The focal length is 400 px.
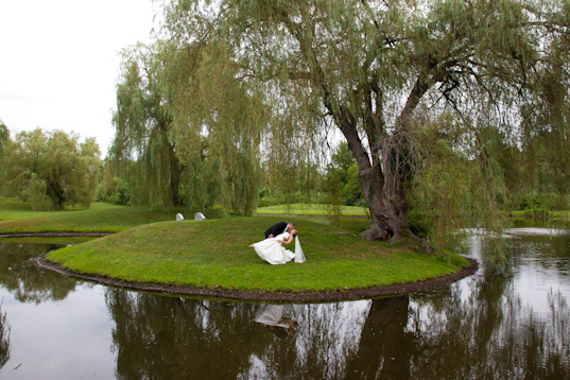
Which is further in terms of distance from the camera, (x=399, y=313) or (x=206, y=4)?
(x=206, y=4)

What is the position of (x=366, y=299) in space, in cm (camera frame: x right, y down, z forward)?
(199, 268, 979)

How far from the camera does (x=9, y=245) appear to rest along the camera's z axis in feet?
62.2

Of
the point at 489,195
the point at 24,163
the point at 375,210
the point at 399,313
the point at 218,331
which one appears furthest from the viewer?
the point at 24,163

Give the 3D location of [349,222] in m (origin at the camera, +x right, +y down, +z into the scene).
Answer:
(5.19, 2.59, 32.07)

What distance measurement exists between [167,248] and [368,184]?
24.6 feet

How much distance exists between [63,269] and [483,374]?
40.7ft

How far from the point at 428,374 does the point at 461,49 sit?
10111 millimetres

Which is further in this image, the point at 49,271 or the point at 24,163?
the point at 24,163

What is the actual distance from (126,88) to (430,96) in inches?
742

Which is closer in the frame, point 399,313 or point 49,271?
point 399,313

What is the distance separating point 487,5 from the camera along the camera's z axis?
11.4 m

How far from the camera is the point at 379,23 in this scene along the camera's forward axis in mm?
12723

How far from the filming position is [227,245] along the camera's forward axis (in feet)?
44.4

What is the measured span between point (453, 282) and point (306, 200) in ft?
19.1

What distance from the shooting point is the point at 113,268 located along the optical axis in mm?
11970

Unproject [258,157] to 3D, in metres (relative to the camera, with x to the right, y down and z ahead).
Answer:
(-0.79, -0.97, 11.80)

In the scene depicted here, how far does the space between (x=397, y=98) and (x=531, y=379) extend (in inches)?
361

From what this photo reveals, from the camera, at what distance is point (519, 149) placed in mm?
12475

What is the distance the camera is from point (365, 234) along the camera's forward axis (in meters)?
14.8

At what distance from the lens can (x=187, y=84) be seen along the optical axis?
12124 millimetres

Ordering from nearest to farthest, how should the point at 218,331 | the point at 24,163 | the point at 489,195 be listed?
the point at 218,331
the point at 489,195
the point at 24,163

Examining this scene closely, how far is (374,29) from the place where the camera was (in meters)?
12.1
